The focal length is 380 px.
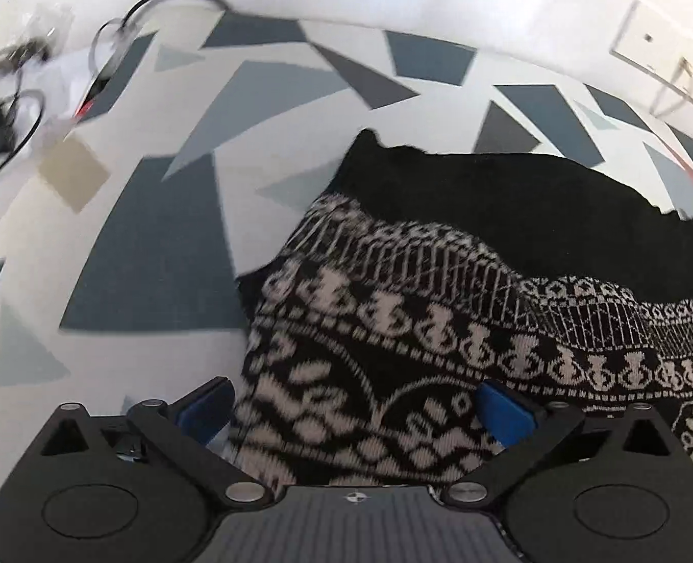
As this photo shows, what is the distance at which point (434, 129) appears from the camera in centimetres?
28.0

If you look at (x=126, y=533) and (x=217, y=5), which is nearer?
(x=126, y=533)

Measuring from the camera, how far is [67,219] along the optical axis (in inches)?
7.87

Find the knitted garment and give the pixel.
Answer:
(455,312)

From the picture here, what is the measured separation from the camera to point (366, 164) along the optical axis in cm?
23.2

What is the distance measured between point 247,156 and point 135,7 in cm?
33.2

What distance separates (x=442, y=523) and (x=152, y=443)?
0.063m

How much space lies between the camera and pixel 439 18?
14.11 inches

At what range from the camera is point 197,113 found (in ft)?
0.884

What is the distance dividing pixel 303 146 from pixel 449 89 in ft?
0.565

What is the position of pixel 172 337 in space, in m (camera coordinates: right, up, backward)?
(-0.084, -0.026, -0.170)

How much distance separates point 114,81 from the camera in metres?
0.293

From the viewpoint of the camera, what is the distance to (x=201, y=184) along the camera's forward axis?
22.7cm

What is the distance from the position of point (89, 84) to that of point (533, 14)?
1.674 ft

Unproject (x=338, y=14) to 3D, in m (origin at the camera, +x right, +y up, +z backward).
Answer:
(-0.012, 0.309, -0.364)

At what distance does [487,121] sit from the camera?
301 millimetres

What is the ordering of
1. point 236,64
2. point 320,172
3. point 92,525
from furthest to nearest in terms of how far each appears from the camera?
point 236,64, point 320,172, point 92,525
